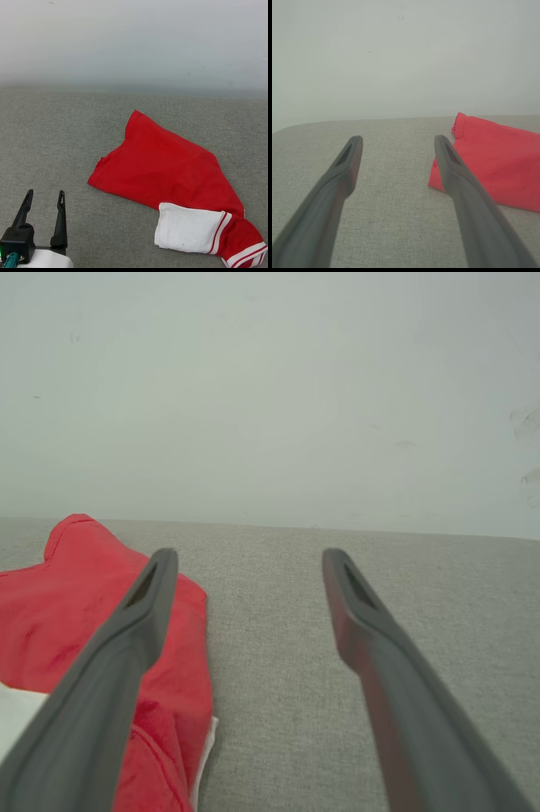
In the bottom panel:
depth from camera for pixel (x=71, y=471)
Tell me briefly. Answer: Its depth is about 69.9 cm.
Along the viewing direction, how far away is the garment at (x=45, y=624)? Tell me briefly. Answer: Maybe 22.9 cm.
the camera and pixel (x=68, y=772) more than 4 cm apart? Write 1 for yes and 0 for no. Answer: 1
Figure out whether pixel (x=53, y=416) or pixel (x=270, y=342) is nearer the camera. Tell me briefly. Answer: Pixel (x=270, y=342) sits closer.
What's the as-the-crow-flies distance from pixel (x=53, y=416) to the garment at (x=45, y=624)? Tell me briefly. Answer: That's roughly 57.4 cm.
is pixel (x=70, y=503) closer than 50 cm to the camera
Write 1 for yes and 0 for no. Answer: 0
